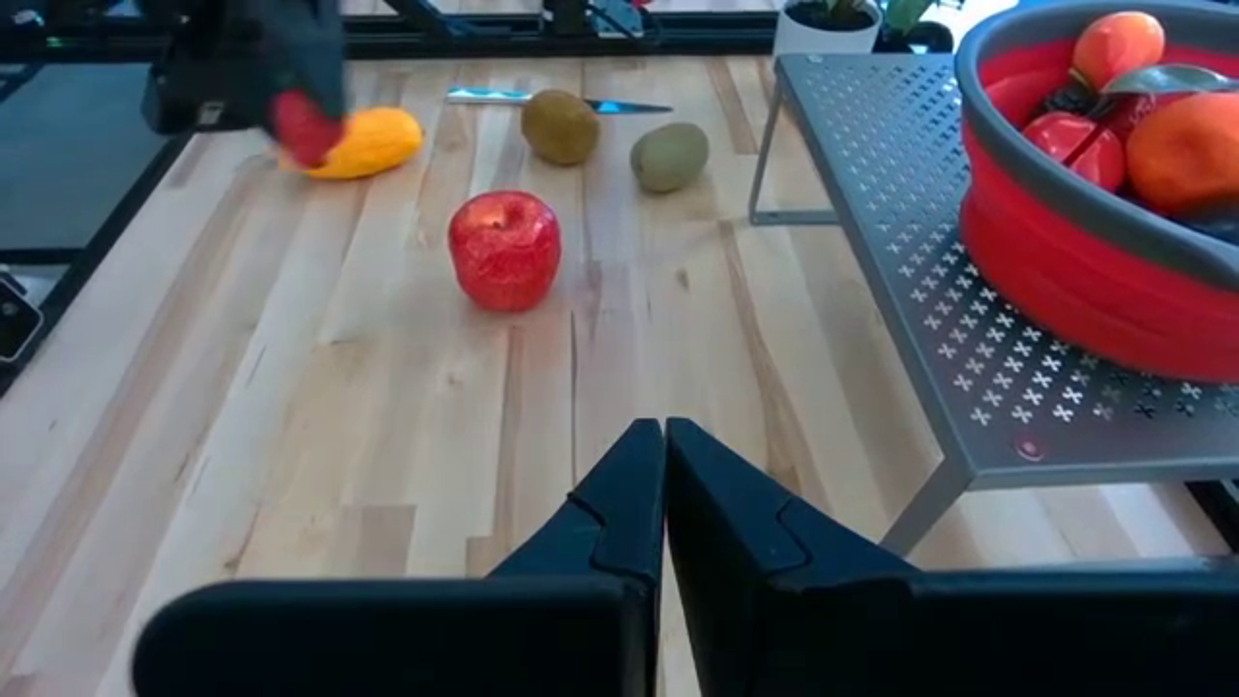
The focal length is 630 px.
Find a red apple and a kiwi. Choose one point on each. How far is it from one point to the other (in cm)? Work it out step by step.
Red apple: at (506, 225), depth ~ 40.7 cm
Kiwi: at (562, 124), depth ~ 53.7 cm
Difference across the image ~ 11.3 cm
Depth difference = 53.7 - 40.7 = 13.0 cm
Total distance = sqrt(difference across the image**2 + depth difference**2) = sqrt(11.3**2 + 13.0**2) = 17.2 cm
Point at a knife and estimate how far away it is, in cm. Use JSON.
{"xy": [461, 95], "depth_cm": 64.7}
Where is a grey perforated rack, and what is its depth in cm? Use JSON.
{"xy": [1048, 419], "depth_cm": 23.1}
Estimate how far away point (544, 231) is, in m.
0.411
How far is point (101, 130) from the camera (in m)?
0.598
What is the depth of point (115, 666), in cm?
29.5
